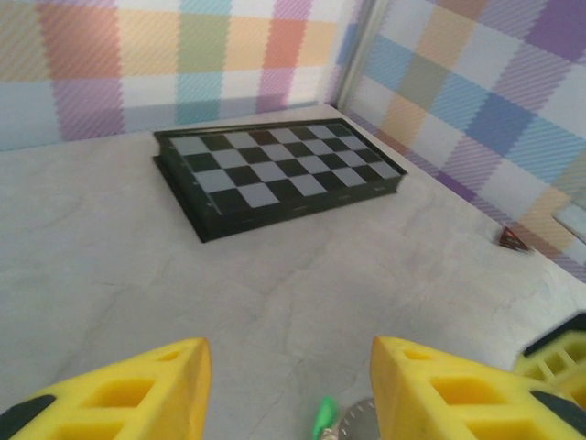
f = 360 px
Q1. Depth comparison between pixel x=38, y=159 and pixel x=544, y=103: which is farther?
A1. Pixel x=544, y=103.

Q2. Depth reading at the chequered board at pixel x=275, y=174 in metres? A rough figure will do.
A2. Around 0.49 m.

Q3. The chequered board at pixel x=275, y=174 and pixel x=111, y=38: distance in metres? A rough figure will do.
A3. Around 0.28 m.

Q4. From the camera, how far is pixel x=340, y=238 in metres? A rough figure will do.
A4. Around 0.49 m.

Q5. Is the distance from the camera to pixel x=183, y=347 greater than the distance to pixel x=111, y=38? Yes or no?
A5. No.

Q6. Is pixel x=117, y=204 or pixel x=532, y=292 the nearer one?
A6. Pixel x=117, y=204.

